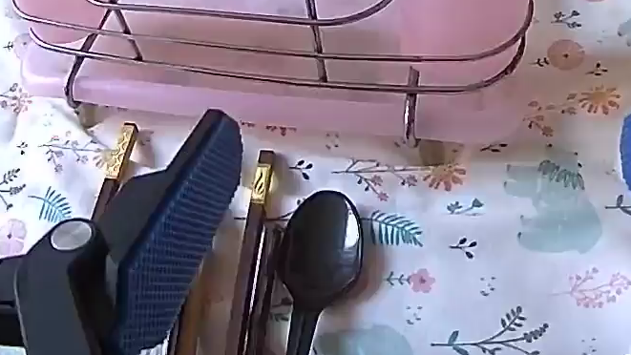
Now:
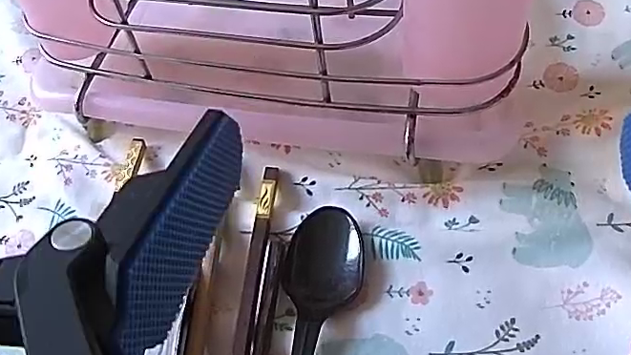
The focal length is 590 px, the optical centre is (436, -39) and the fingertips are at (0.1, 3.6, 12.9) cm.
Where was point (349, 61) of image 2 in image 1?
[345, 38]
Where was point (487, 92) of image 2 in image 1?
[489, 68]
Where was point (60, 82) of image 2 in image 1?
[50, 66]
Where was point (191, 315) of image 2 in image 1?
[185, 307]
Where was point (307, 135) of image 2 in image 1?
[304, 117]
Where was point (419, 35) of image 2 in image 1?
[418, 10]
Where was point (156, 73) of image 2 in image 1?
[147, 54]
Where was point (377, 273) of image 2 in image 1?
[377, 259]
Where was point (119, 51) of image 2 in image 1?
[110, 32]
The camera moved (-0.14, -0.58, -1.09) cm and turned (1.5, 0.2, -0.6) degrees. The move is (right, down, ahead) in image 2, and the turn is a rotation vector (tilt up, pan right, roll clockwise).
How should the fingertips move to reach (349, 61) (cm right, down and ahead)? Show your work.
In image 1: (345, 38)
Lens distortion: small
Corrected for the turn = (345, 38) rotated by (-1.5, -0.2, 0.6) degrees = (342, 53)
Disparity in y = 53 − 61 = -8 px, too small to triangulate
Depth ≈ 28.2 cm
Right of the camera = (x − centre x) × depth ÷ focal length = (349 − 436) × 28.2 ÷ 590 = -4.2 cm
Down from the camera = (y − centre y) × depth ÷ focal length = (61 − (-39)) × 28.2 ÷ 590 = 4.8 cm
From the fingertips = (right, down, depth) − fingertips = (-4.2, 4.8, 28.2) − (0.1, 3.6, 12.9) = (-4.3, 1.2, 15.3) cm
Is that point where the fingertips would close? no
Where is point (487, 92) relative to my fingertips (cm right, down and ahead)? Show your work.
In image 1: (489, 68)
Lens distortion: small
Corrected for the turn = (489, 68) rotated by (-1.5, -0.2, 0.6) degrees = (486, 85)
Disparity in y = 85 − 92 = -7 px, too small to triangulate
Depth ≈ 25.8 cm
Right of the camera = (x − centre x) × depth ÷ focal length = (487 − 436) × 25.8 ÷ 590 = 2.2 cm
Down from the camera = (y − centre y) × depth ÷ focal length = (92 − (-39)) × 25.8 ÷ 590 = 5.7 cm
From the fingertips = (right, down, depth) − fingertips = (2.2, 5.7, 25.8) − (0.1, 3.6, 12.9) = (2.1, 2.1, 12.9) cm
Is that point where the fingertips would close? no
